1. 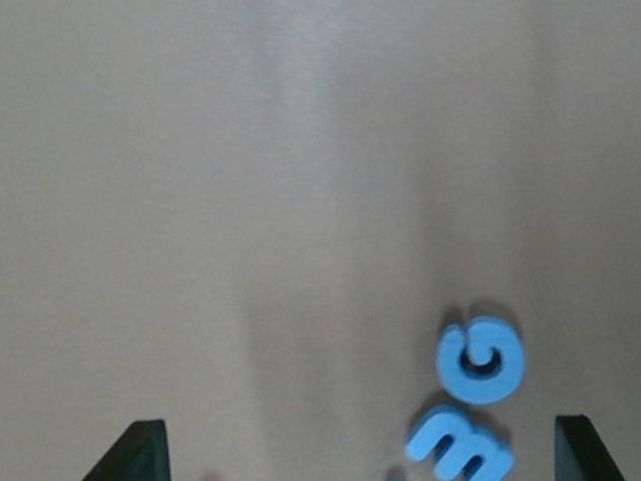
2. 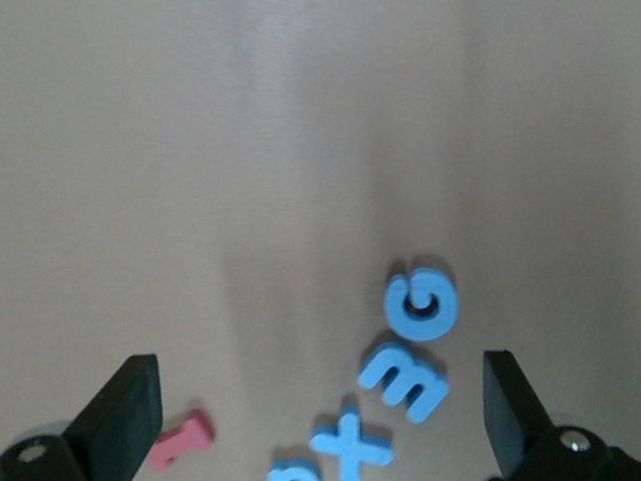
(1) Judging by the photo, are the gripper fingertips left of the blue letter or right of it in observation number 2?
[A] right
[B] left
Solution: B
